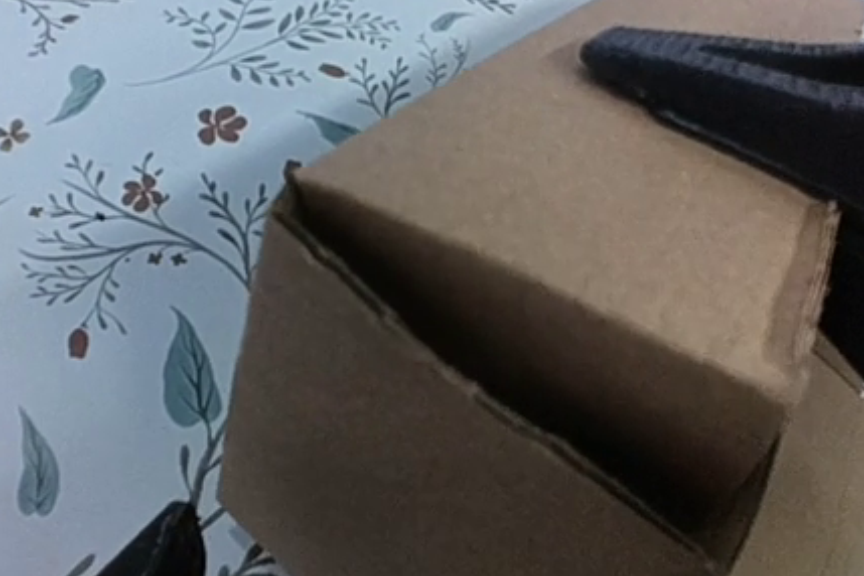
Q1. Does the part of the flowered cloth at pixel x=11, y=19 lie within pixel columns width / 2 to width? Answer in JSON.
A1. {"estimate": "no"}

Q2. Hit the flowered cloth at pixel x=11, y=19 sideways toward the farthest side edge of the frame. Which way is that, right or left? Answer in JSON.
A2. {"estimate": "right"}

